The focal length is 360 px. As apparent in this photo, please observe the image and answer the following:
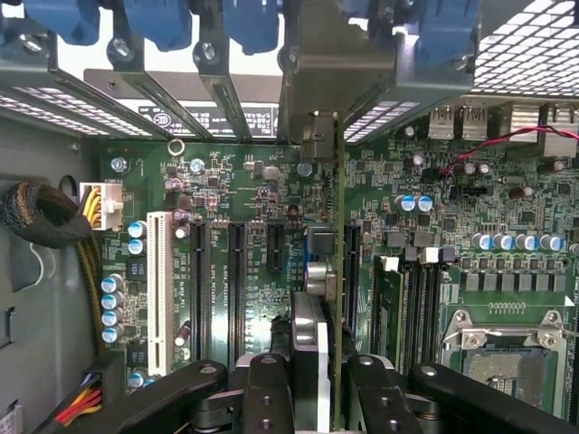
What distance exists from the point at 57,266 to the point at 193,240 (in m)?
0.064

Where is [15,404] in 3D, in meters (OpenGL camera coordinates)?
(-0.110, -0.074, -0.143)

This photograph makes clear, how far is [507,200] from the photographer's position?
20.2 cm

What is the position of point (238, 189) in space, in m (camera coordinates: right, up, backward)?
(-0.027, 0.017, -0.195)

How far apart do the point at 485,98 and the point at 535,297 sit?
0.400 feet

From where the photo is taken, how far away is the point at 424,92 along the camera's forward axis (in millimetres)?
92

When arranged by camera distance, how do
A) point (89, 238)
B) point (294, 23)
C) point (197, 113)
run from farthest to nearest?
point (89, 238) → point (197, 113) → point (294, 23)

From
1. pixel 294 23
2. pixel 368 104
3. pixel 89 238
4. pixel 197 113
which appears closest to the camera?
pixel 294 23

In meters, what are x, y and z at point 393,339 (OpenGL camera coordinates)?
(0.054, -0.061, -0.182)

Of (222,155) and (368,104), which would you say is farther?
(222,155)

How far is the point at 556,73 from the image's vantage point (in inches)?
5.19

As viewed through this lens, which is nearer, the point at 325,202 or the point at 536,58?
the point at 536,58

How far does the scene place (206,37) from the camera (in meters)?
0.081

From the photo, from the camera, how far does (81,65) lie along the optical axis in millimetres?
88

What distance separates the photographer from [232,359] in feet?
0.655

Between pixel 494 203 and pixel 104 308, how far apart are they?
0.735 feet

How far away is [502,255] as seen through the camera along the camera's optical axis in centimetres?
20.4

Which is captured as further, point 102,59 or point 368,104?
point 368,104

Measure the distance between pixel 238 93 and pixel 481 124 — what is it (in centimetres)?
13.9

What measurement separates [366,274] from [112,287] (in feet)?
0.453

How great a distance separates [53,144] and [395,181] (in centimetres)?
17.1

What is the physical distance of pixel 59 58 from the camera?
8.4 centimetres

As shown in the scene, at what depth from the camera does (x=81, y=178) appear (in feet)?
0.606
